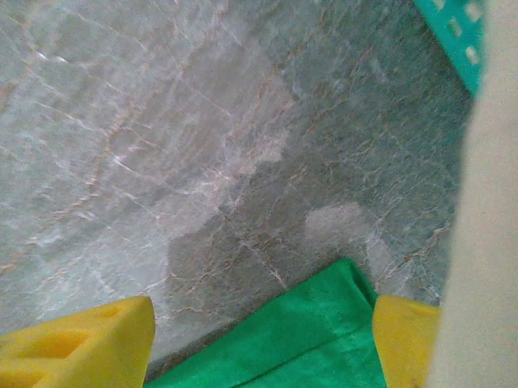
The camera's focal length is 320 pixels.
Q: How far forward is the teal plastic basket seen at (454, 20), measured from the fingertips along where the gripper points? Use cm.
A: 4.7 cm
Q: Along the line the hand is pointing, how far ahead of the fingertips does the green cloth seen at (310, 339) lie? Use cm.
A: 1.7 cm
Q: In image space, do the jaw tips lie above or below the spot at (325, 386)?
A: Above
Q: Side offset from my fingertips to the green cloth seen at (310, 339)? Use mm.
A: 18 mm to the right
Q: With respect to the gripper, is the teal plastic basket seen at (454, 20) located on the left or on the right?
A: Right
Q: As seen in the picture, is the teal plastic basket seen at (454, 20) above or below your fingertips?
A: Above
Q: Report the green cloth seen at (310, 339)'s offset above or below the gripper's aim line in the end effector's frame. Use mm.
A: 34 mm down
